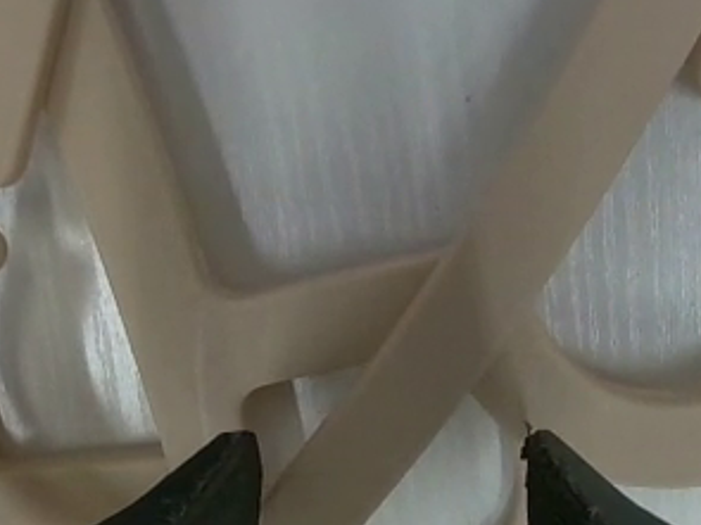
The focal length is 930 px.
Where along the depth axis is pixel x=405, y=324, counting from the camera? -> 0.151 metres.
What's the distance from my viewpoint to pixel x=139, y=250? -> 0.158 metres.
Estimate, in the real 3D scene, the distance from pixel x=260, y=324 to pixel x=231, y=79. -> 0.041 metres.
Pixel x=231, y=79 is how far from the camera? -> 0.157 metres.
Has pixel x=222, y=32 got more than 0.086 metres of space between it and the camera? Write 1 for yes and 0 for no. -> 1
